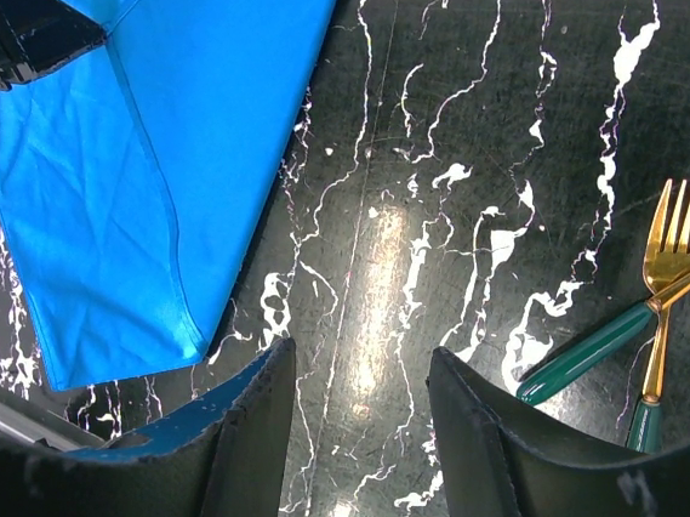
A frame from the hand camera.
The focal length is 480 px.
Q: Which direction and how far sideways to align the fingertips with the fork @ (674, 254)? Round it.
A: Probably 15 centimeters to the right.
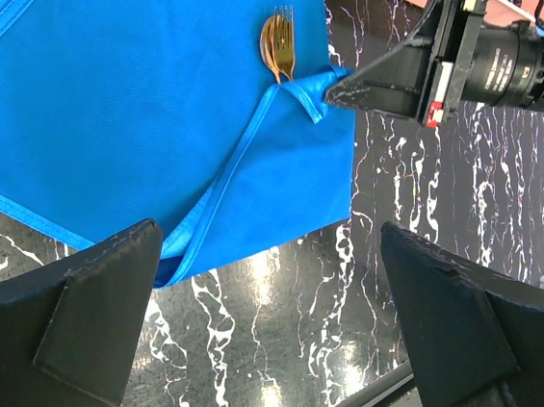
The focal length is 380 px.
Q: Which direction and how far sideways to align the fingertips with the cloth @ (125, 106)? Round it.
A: Probably 11 centimeters to the left.
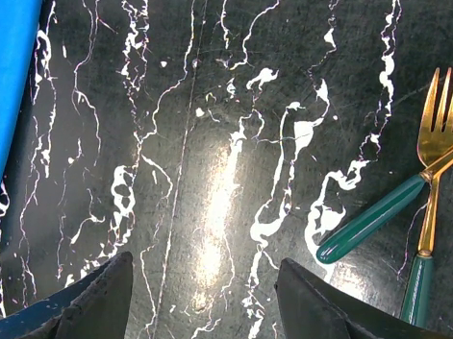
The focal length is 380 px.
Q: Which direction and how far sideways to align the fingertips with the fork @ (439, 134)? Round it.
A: Probably 14 centimeters to the right.
